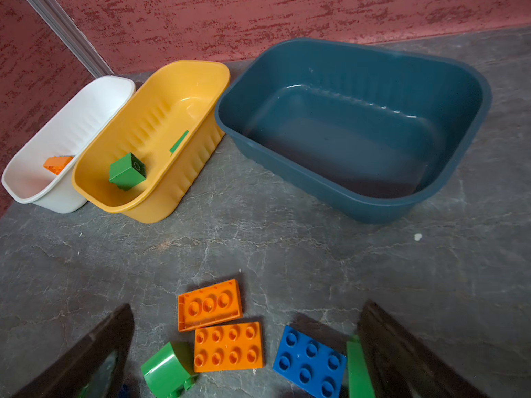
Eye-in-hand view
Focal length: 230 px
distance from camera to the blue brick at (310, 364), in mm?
177 mm

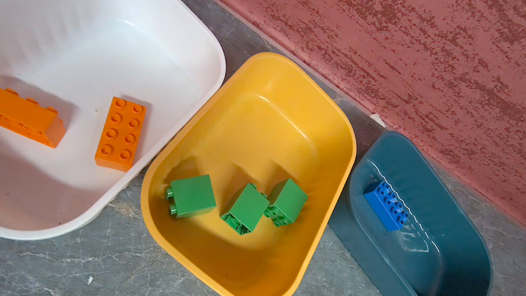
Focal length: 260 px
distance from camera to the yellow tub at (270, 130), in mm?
343 mm

